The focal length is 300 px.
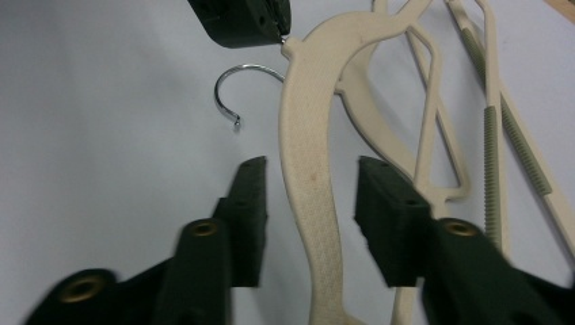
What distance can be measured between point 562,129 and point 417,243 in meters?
0.219

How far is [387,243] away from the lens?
7.7cm

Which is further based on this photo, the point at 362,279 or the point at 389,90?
the point at 389,90

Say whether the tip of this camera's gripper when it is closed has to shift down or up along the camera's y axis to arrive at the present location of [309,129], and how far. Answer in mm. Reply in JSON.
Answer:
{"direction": "up", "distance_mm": 17}

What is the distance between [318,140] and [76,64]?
17.3 centimetres

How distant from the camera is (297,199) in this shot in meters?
0.089

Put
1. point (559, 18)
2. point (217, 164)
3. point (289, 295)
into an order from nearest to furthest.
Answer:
point (289, 295), point (217, 164), point (559, 18)

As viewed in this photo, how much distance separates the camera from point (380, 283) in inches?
5.54

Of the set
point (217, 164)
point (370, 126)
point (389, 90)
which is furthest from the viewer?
point (389, 90)

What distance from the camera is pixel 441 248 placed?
2.44 inches

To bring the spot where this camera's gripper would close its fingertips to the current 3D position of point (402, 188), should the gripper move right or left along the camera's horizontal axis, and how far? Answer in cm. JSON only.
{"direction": "right", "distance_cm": 2.2}

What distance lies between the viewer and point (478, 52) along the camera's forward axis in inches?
9.18

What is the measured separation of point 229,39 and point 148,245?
9.8 cm

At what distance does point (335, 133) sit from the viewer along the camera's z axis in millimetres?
182

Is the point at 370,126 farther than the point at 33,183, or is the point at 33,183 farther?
the point at 370,126

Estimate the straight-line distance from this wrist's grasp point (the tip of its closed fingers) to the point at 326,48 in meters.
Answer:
0.051

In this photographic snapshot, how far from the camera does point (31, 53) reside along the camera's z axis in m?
0.181

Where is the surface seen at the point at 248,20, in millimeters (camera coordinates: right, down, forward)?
(-13, -47, 97)

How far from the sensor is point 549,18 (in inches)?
11.11

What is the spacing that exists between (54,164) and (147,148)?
0.145 ft

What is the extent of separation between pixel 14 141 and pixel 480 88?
299 millimetres

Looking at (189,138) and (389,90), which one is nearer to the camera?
(189,138)

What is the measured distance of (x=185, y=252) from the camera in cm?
6.1

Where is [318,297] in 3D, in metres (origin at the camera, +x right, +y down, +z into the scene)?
(0.009, 0.040, 0.087)

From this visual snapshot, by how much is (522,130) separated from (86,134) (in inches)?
10.88

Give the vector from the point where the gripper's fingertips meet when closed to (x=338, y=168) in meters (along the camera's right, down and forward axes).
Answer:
(0.021, -0.003, 0.057)

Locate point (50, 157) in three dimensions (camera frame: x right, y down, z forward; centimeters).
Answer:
(-12.1, -0.2, 15.0)
